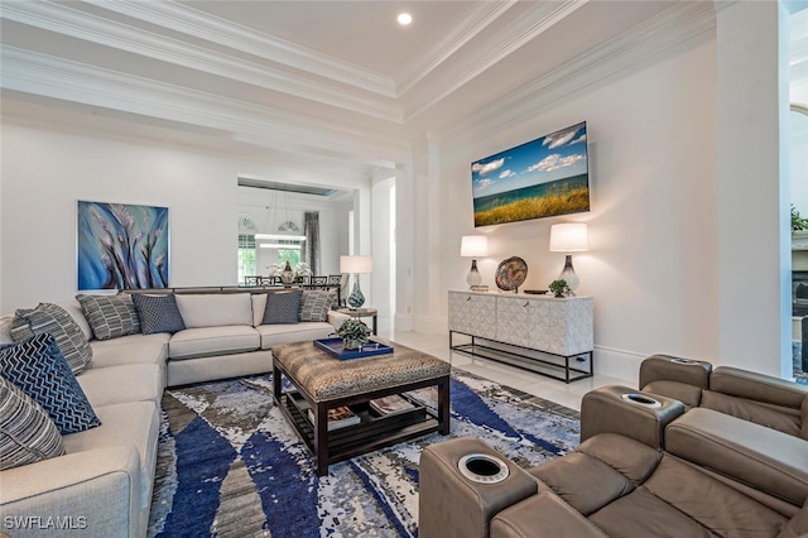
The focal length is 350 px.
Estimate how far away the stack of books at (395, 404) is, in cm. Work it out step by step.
Opposite edges: (369, 402), (415, 408)
True size ≈ 32.7 cm
Size in pixels = sqrt((415 - 369)^2 + (408 - 402)^2) = 46 px
Depth = focal length * true size / size in pixels = 350 * 32.7 / 46 = 248.8 cm
